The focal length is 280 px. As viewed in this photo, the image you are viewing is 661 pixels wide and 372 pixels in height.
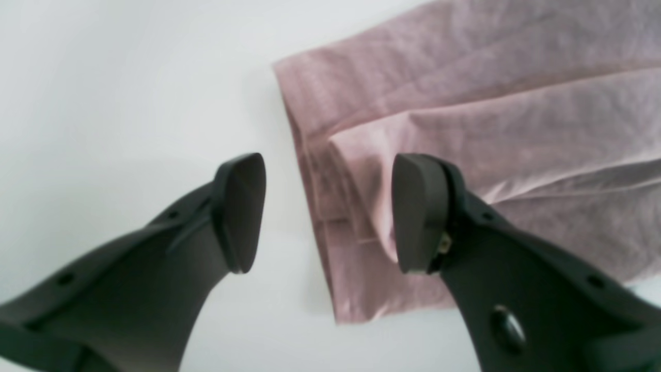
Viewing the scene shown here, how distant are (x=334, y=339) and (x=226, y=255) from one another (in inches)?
5.43

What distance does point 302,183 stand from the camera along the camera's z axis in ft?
0.541

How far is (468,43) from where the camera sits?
0.136 meters

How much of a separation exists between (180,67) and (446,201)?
0.511 ft

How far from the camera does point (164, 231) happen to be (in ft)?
0.223

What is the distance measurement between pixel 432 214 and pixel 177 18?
162 millimetres

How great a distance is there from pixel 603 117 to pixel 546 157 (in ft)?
0.119

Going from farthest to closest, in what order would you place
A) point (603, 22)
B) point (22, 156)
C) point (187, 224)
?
point (22, 156)
point (603, 22)
point (187, 224)

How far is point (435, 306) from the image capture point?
0.557 ft

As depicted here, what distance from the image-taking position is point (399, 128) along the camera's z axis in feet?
0.456

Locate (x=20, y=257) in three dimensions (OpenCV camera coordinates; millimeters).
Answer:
(-228, 49, 198)

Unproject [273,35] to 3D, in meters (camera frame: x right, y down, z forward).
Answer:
(-0.032, -0.080, 0.145)

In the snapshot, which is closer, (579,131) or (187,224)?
(187,224)

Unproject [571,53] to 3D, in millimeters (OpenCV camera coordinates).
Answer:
(113, -65, 132)

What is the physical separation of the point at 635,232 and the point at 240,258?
19.0 cm

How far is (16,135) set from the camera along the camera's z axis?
0.173m

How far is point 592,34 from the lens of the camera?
128 mm

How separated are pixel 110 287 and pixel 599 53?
0.666 feet

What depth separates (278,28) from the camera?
5.66 inches

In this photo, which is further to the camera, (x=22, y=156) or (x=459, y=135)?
(x=22, y=156)

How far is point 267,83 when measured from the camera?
0.153 meters

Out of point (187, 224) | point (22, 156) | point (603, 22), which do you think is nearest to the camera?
point (187, 224)
